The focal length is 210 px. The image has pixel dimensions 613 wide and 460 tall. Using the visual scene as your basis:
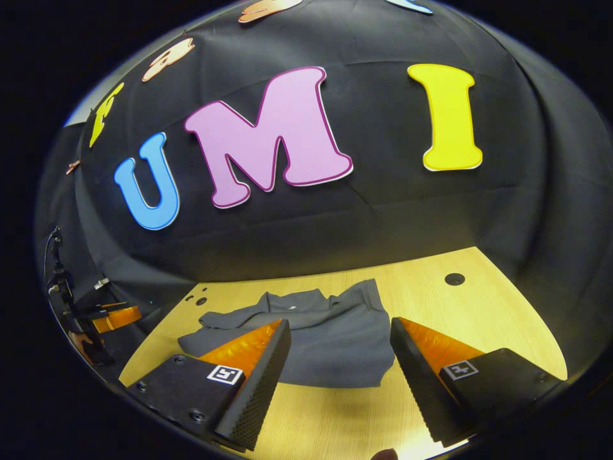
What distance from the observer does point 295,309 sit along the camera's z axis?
0.497 m

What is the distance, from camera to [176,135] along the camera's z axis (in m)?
0.408

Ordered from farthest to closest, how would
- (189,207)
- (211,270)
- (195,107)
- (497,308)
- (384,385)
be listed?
(211,270)
(189,207)
(195,107)
(497,308)
(384,385)

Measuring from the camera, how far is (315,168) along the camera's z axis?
0.416 meters

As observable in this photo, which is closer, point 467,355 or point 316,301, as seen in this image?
point 467,355

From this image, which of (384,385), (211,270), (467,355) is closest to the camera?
(467,355)

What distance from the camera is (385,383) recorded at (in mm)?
223

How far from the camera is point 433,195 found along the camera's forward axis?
1.352ft

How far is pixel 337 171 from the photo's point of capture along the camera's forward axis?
0.413 metres

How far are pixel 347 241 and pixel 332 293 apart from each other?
0.167 m

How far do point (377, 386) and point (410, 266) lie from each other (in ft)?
1.297

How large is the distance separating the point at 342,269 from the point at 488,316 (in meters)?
0.433

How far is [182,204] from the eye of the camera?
0.513 metres

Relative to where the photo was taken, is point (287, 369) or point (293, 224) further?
point (293, 224)

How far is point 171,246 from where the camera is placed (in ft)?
1.968

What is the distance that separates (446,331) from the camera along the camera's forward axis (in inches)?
10.74

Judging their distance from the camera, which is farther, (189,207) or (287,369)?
(189,207)

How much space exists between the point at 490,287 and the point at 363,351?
1.106ft

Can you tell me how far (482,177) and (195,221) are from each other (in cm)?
79.3

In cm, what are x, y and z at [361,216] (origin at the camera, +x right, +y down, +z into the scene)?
(13.1, -3.8, 47.5)

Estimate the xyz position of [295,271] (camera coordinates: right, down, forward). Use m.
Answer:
(-0.037, 0.146, 0.633)

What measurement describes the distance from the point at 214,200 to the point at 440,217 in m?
0.585

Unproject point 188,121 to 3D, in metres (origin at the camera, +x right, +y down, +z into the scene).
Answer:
(-0.307, -0.304, 0.382)
